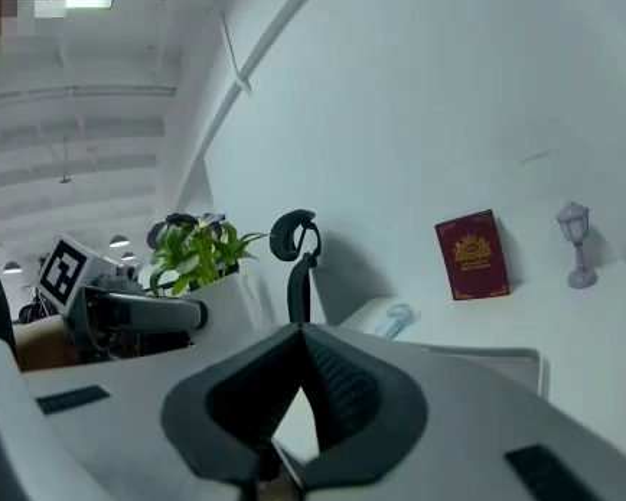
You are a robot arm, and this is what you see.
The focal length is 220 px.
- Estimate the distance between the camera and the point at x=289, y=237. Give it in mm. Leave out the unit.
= 689
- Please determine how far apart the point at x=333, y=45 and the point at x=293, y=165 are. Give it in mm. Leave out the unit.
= 541
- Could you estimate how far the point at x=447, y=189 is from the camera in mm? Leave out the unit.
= 539
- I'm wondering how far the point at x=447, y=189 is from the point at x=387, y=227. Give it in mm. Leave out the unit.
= 232
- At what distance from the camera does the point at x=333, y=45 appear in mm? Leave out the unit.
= 607
